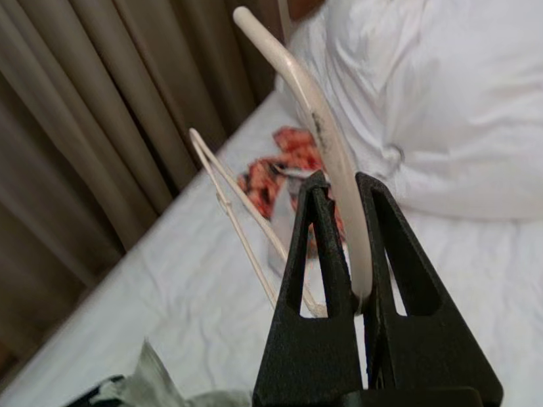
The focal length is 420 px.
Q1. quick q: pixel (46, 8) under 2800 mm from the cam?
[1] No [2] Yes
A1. [2]

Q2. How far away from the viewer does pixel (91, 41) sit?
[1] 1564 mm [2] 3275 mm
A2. [1]

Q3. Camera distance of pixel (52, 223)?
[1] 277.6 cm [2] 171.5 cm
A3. [2]

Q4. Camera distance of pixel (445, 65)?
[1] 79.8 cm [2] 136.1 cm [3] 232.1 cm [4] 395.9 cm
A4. [1]

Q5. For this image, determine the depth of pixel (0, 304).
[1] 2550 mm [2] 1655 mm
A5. [2]

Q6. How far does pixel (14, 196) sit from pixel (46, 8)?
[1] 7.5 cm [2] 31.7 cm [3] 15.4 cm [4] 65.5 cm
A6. [4]

